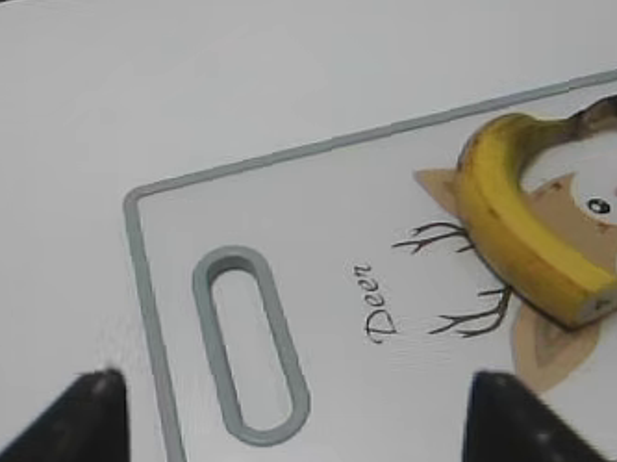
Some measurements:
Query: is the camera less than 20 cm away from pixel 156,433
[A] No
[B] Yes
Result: A
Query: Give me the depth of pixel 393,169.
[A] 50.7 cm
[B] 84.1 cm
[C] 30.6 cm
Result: A
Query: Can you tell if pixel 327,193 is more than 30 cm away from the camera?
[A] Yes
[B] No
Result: A
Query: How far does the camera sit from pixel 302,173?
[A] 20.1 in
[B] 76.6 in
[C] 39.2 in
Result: A
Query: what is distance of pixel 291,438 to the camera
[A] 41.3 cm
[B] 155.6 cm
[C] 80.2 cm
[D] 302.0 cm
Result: A
